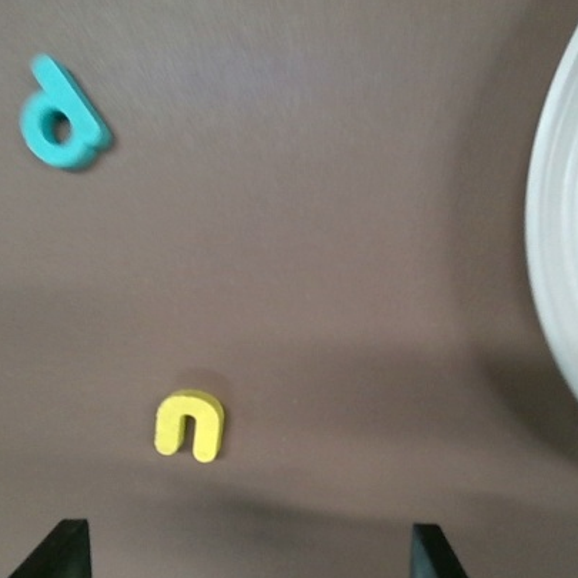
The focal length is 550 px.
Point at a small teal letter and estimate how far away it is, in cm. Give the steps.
Pixel: (62, 99)
Edges: (23, 137), (84, 95)
Size in the image = sqrt((84 - 23)^2 + (137 - 95)^2) = 74 px
Actual size: about 2.5 cm
Distance = focal length * actual size / size in the image = 550 * 2.5 / 74 = 18.6 cm
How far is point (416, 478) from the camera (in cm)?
20.1
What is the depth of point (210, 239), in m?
0.192
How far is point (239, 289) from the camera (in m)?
0.194
